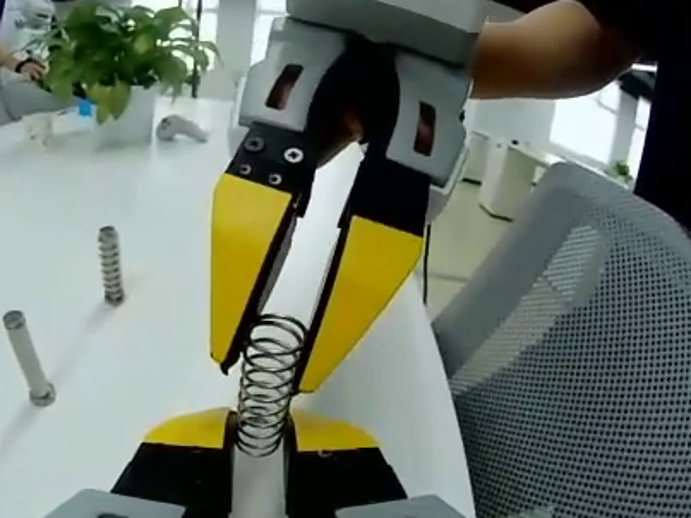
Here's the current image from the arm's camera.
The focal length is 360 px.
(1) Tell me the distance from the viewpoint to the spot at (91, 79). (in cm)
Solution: That's 49.7 cm.
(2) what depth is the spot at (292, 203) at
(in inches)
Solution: It's about 3.7 in away.
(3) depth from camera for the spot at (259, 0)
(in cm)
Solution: The spot at (259, 0) sits about 390.6 cm away.
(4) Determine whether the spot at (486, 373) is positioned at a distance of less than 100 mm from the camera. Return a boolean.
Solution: False
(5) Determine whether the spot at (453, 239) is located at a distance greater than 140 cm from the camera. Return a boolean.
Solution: True
